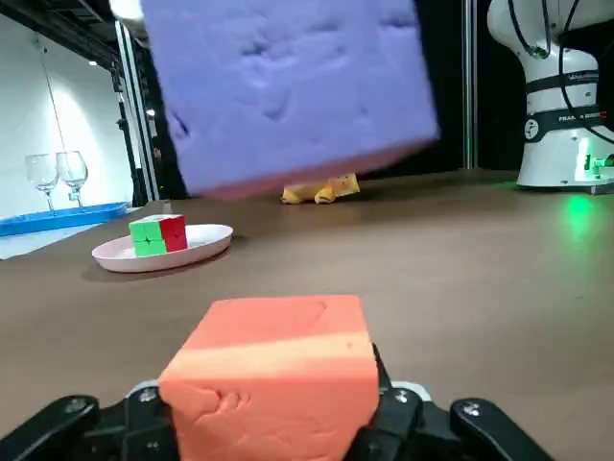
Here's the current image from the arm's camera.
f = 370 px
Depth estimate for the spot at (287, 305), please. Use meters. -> 0.140 m.
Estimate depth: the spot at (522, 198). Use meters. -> 0.682 m.
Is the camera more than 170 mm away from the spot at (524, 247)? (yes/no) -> Yes.
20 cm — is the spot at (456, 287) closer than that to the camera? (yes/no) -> No.
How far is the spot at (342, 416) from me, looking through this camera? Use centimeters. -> 10.1 cm.
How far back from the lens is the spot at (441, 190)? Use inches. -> 34.4 in.
